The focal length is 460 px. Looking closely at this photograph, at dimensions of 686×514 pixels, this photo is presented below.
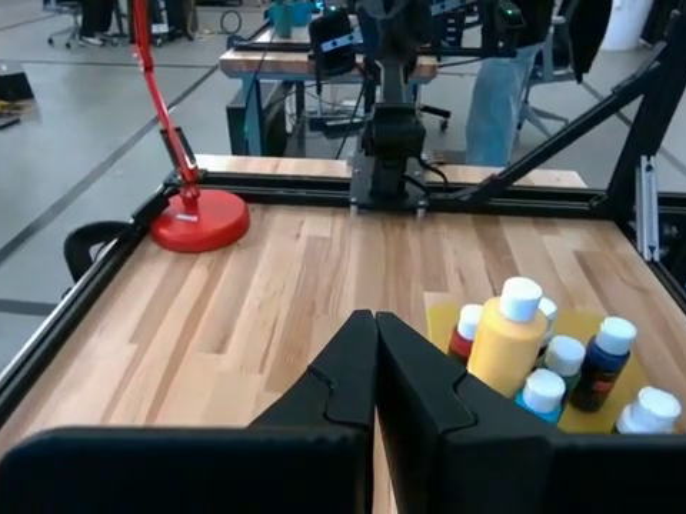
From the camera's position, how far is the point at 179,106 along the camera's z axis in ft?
11.63

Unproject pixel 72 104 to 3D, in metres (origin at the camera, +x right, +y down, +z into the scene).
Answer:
(-2.198, -1.234, 3.677)

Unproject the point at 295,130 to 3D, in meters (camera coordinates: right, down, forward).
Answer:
(-0.277, -0.726, 2.656)

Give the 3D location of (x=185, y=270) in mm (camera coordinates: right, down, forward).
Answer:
(-215, 18, 624)

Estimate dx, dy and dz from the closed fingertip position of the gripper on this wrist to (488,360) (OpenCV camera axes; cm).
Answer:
(10.7, 6.2, 25.6)

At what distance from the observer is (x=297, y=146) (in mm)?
2608

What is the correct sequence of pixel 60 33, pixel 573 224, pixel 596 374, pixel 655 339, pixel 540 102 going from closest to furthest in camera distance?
pixel 596 374
pixel 655 339
pixel 573 224
pixel 540 102
pixel 60 33

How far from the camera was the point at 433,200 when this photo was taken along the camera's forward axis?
749 millimetres

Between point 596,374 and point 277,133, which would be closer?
point 596,374

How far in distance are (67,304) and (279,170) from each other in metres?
0.45

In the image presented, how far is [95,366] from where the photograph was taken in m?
0.49

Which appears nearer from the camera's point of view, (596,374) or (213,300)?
(596,374)

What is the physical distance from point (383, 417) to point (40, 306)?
2093mm

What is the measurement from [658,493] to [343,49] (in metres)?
0.56

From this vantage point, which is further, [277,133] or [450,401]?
[277,133]

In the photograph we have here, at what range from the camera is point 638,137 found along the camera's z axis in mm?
666

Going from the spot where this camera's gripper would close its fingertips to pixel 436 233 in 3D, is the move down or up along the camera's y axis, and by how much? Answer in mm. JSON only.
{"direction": "up", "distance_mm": 56}

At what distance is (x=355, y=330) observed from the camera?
0.09 meters

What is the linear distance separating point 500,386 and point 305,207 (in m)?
0.48

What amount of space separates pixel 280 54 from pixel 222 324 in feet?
4.52

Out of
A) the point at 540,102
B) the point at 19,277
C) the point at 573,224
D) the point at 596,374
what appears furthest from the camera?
the point at 540,102

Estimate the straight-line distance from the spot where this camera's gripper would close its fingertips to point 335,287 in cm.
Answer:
49.0

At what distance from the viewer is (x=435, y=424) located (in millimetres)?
61

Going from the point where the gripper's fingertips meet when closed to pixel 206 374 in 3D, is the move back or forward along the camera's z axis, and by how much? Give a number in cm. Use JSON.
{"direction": "forward", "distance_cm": 37.1}

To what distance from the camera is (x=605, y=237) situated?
708 mm

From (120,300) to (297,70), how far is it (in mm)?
1273

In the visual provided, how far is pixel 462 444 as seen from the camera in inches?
2.12
